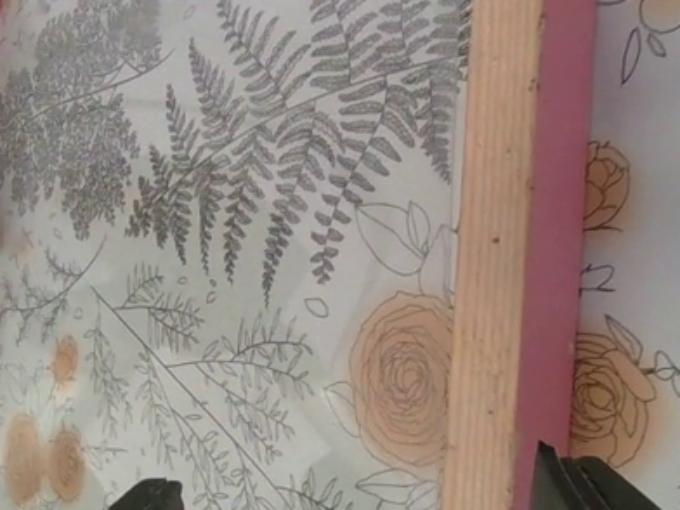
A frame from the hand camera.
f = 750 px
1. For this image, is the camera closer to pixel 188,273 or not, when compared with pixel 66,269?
Yep.
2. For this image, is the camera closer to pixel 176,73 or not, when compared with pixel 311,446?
Nope.
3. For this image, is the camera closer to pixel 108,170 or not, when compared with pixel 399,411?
Nope.
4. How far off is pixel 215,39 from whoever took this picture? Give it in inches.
Around 9.2 in.
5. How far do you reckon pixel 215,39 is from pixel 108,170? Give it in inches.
Around 2.9 in.
